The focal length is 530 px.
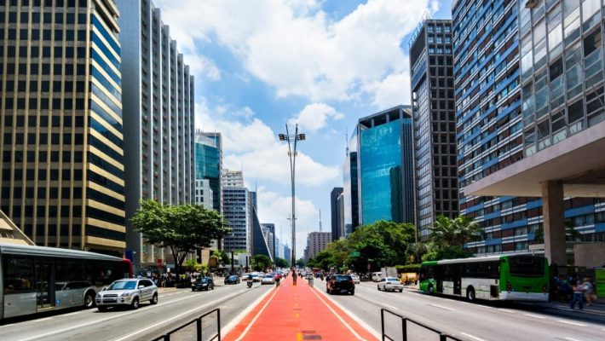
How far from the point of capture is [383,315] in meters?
13.1

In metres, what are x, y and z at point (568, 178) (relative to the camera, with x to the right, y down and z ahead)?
(19.17, 0.58, 38.31)

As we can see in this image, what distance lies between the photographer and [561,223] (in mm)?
37031

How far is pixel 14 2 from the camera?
76062 millimetres

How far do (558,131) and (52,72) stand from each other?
6638 centimetres

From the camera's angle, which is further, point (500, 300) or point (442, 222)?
point (442, 222)

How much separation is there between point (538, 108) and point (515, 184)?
7454 mm

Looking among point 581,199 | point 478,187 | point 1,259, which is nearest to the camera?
point 1,259

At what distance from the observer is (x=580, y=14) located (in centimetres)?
3162

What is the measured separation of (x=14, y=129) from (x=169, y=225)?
28.1 meters

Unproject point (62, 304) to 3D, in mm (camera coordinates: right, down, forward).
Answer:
(-12522, 7006, 27781)

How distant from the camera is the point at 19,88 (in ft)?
243

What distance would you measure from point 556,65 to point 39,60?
67.2m

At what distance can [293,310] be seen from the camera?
25.9 meters

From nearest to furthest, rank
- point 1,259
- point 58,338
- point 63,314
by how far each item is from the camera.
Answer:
point 58,338, point 1,259, point 63,314

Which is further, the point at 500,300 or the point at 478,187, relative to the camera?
the point at 478,187

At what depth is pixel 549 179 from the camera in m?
38.8

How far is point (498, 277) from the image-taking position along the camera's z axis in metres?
30.2

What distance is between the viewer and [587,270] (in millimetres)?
38125

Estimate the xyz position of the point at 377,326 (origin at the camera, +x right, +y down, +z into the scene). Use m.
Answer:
(2.59, 5.36, 18.25)

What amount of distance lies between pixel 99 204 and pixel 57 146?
969 cm

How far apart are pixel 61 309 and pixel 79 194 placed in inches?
1860

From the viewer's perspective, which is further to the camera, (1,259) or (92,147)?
(92,147)
